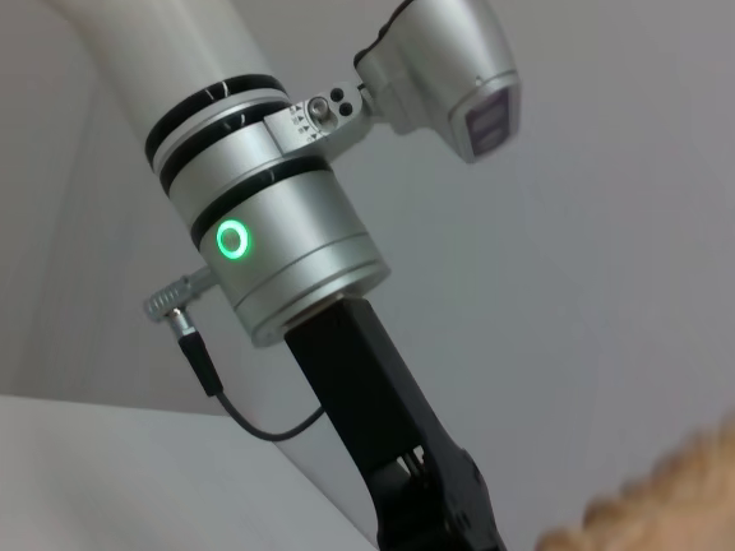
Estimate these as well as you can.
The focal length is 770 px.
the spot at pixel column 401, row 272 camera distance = 64cm.
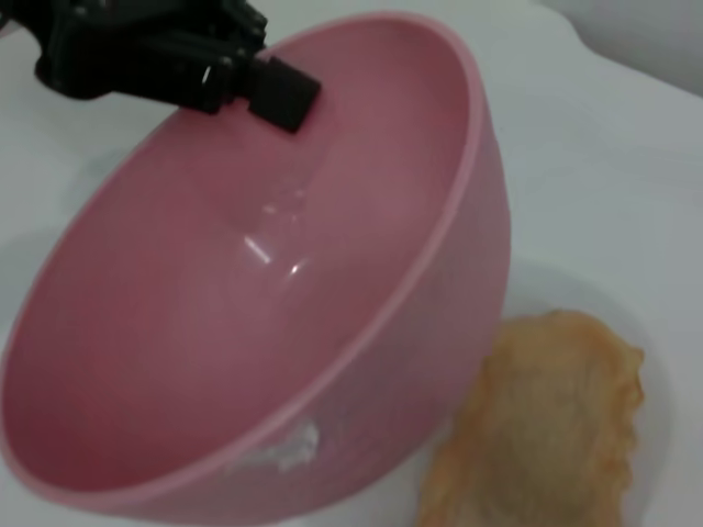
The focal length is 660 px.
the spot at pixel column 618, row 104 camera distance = 36cm.
